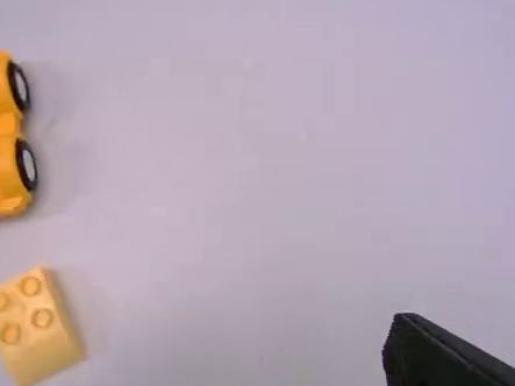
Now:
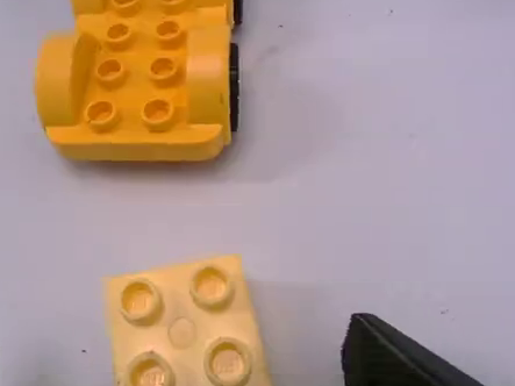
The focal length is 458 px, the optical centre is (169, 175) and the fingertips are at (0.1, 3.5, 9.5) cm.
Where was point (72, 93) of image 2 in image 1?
out of view
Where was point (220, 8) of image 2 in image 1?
[9, 114]
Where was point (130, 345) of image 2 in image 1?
out of view
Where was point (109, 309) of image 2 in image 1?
out of view
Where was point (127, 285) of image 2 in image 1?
out of view
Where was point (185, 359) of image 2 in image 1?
[23, 321]
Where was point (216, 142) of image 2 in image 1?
[22, 204]
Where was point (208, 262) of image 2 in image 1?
[26, 274]
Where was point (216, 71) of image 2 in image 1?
[10, 171]
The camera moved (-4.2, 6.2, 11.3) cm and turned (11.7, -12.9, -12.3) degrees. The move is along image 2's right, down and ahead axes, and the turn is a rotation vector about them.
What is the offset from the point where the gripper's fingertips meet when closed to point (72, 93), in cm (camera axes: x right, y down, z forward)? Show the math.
In image 1: out of view, so can't triangulate
Depth by eye ≈ 12.9 cm
Right of the camera = (x - centre x) · depth / focal length = (72 - 169) · 12.9 / 458 = -2.7 cm
Down from the camera = (y - centre y) · depth / focal length = (93 - 175) · 12.9 / 458 = -2.3 cm
Offset = (right, down, depth) - fingertips = (-2.7, -2.3, 12.9) - (0.1, 3.5, 9.5) = (-2.8, -5.8, 3.4) cm
Between the fingers? no
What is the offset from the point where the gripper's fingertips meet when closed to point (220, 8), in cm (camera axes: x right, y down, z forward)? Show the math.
In image 1: (9, 114)
Lens distortion: small
Without the rotation = (9, 114) rotated by (-11.7, 12.9, 12.3) degrees = (124, 188)
Shift in y = 188 - 8 = 180 px
Pixels from centre = 188 - 175 = 13 px
Depth = (focal length · move down - pixels from centre · move ahead) / shift = (458 · 6.2 - 13 · 11.3) / 180 = (2839.6 - 146.9) / 180 = 2692.7 / 180 = 15.0 cm
Right of the camera = (x - centre x) · depth / focal length = (220 - 169) · 15.0 / 458 = 1.7 cm
Down from the camera = (y - centre y) · depth / focal length = (8 - 175) · 15.0 / 458 = -5.5 cm
Offset = (right, down, depth) - fingertips = (1.7, -5.5, 15.0) - (0.1, 3.5, 9.5) = (1.6, -9.0, 5.5) cm
Between the fingers? no
